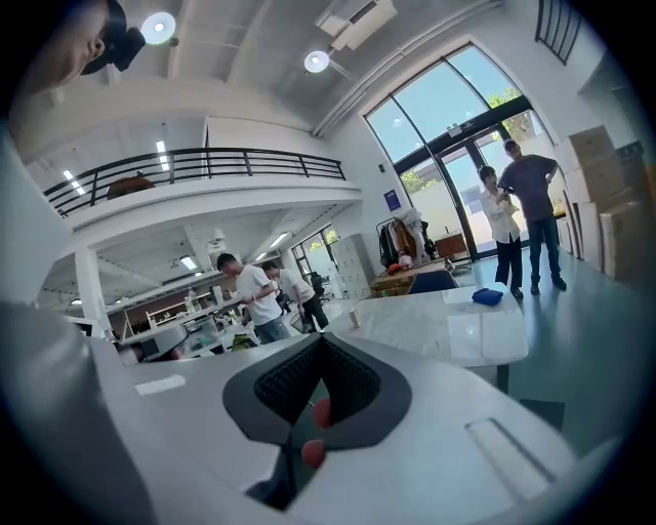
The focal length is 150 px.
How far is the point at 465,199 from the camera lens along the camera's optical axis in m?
2.342

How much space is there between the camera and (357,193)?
3638 mm

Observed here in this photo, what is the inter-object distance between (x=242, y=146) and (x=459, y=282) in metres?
4.514

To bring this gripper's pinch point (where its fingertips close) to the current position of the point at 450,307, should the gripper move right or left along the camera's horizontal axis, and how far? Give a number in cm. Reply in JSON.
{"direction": "right", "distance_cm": 65.6}

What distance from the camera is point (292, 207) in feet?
8.651

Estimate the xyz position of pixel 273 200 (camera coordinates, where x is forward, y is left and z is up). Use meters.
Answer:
(2.209, 0.806, 0.861)

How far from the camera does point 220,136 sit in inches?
82.65

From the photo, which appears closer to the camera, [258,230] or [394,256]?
[394,256]

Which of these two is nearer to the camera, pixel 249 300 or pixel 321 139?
pixel 249 300

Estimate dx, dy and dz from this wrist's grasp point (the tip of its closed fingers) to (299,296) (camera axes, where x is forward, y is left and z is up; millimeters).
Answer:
(1964, 357, -490)

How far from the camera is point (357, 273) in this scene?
396.3 cm

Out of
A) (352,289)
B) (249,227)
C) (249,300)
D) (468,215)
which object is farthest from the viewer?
(352,289)

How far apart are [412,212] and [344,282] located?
255.8cm

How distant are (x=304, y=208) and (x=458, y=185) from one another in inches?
134.00

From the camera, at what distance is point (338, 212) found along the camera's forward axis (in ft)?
14.331

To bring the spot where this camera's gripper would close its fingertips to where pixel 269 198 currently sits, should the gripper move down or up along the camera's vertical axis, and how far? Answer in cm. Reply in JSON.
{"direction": "up", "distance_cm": 93.7}

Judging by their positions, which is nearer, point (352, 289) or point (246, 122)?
point (246, 122)

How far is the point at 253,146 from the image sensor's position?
2470mm

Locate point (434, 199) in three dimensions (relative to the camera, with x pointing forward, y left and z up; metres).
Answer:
(2.787, -2.276, 1.222)

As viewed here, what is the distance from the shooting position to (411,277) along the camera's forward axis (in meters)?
2.174

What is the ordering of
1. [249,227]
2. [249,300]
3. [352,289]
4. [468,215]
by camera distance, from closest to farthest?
[249,300], [468,215], [249,227], [352,289]

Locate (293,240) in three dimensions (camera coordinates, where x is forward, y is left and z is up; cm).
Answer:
(528.5, 113.2, 58.1)

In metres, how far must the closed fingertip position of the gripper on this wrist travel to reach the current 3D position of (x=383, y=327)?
0.815

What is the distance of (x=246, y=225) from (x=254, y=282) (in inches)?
83.69

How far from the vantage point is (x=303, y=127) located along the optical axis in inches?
132.32

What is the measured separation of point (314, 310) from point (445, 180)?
3463 millimetres

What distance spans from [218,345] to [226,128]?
366.0 centimetres
